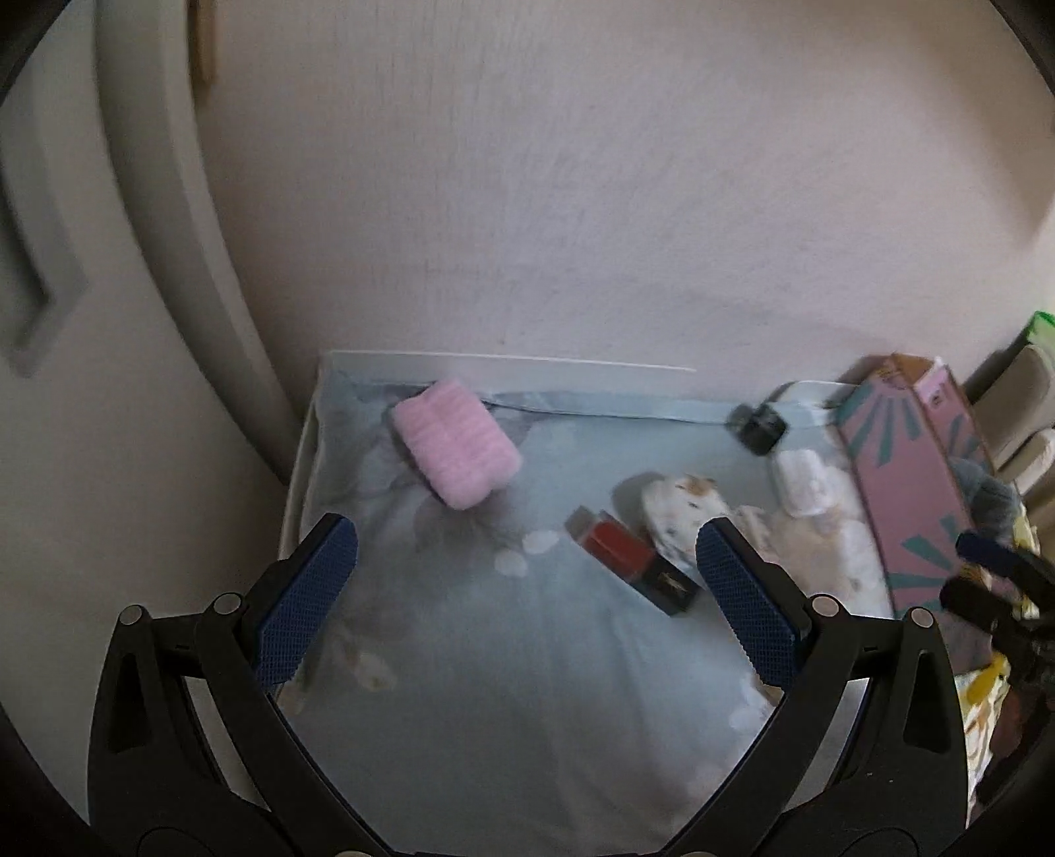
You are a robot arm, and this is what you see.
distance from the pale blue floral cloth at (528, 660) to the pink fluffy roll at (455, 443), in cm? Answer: 14.2
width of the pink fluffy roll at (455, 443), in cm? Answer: 6.0
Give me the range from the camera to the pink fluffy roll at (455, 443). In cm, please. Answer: 25.1
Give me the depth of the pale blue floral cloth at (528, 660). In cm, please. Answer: 20.9
